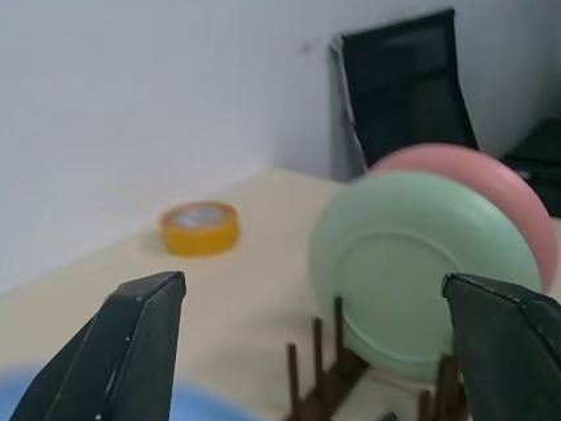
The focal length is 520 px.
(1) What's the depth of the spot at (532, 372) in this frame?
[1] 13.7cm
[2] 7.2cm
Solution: 2
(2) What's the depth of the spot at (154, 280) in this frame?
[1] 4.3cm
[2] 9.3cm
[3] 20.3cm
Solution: 2
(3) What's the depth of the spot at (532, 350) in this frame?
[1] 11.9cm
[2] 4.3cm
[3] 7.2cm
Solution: 3
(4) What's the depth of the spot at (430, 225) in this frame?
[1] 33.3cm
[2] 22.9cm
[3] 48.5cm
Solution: 1
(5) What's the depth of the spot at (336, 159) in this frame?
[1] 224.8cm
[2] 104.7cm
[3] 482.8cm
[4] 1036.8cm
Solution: 2
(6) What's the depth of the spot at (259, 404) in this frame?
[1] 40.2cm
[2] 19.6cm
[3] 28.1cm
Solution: 1
